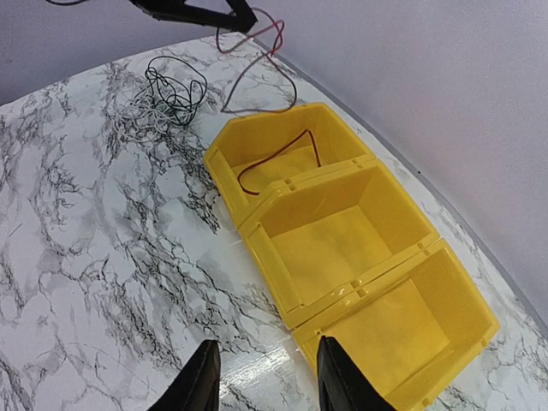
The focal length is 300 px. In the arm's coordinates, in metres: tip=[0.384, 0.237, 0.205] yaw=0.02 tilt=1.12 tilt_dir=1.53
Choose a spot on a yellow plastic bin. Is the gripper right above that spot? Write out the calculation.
Yellow plastic bin: at (413, 325)
Spot straight below the gripper: (245, 381)
Offset right in the image ~ 0.189 m
Offset up in the image ~ 0.048 m
Image right, in the arm's axes = (cos(yaw), sin(yaw)) = (cos(0.02), sin(0.02)) = (1.000, 0.020)
Image up, in the arm's axes = (-sin(yaw), cos(yaw)) = (-0.020, 1.000)
Move = offset right * image right + offset up * image up = 0.189 * (1.000, 0.020) + 0.048 * (-0.020, 1.000) = (0.188, 0.052) m
Goal = tip + move = (0.384, 0.237) + (0.188, 0.052) = (0.572, 0.289) m
Length of the move = sqrt(0.188**2 + 0.052**2) = 0.195 m
Lined up (within 0.02 m)? 0.195 >= 0.02, so no
